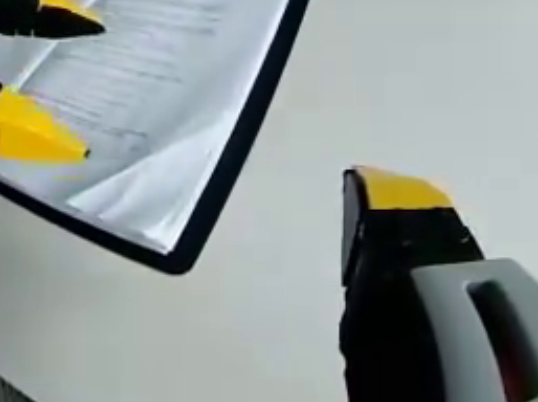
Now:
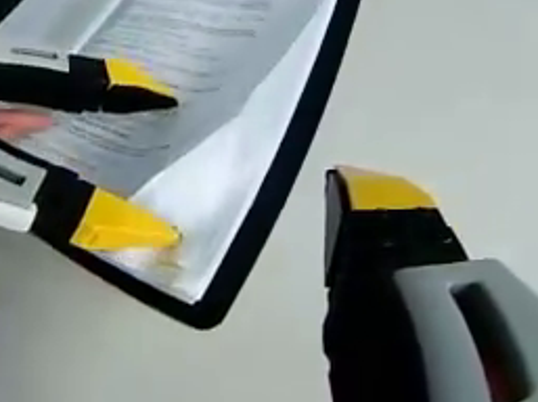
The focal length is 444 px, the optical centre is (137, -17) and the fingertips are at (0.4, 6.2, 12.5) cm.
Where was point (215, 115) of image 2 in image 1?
[178, 103]
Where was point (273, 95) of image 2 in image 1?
[228, 88]
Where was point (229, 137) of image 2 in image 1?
[190, 121]
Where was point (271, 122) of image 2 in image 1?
[225, 112]
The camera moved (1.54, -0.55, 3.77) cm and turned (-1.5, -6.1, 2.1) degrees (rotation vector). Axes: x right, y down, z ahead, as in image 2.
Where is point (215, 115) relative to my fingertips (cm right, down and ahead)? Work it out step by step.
Match in image 1: (178, 103)
Lens distortion: too large to triangulate
Depth ≈ 23.6 cm
Right of the camera ≈ 4.3 cm
Down from the camera ≈ 7.3 cm
Offset = (right, down, depth) − fingertips = (4.3, 7.3, 23.6) − (0.4, 6.2, 12.5) = (3.9, 1.1, 11.1) cm
Between the fingers? no
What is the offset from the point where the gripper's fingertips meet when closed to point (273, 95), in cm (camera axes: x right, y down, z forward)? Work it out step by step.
Match in image 1: (228, 88)
Lens distortion: too large to triangulate
Depth ≈ 23.0 cm
Right of the camera ≈ 7.4 cm
Down from the camera ≈ 6.1 cm
Offset = (right, down, depth) − fingertips = (7.4, 6.1, 23.0) − (0.4, 6.2, 12.5) = (7.0, -0.1, 10.5) cm
Between the fingers? no
